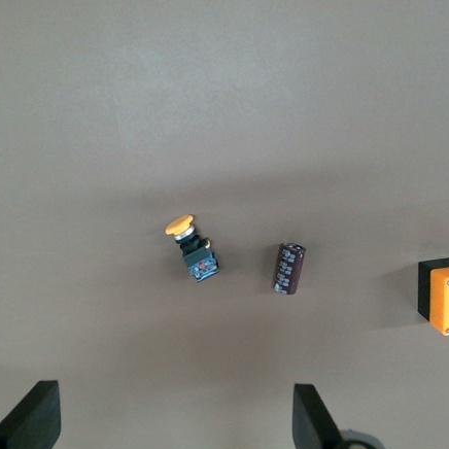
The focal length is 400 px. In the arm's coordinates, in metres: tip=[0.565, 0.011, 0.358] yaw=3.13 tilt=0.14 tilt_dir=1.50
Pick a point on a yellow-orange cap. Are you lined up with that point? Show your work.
Yellow-orange cap: pixel (181, 223)
Where the gripper would land: (197, 223)
Error right in the picture ≈ -0.018 m
Error up in the picture ≈ 0.006 m
Picture right, in the arm's axes = (cos(yaw), sin(yaw)) = (cos(3.13), sin(3.13)) = (-1.000, 0.012)
Picture up, in the arm's axes = (-sin(yaw), cos(yaw)) = (-0.012, -1.000)
Move = error right × picture right + error up × picture up = -0.018 × (-1.000, 0.012) + 0.006 × (-0.012, -1.000) = (0.018, -0.006) m
Goal = tip + move = (0.565, 0.011) + (0.018, -0.006) = (0.583, 0.005) m
Length of the move = √(0.018² + (-0.006)²) = 0.019 m
Lined up (within 0.02 m)? 0.019 < 0.02, so yes
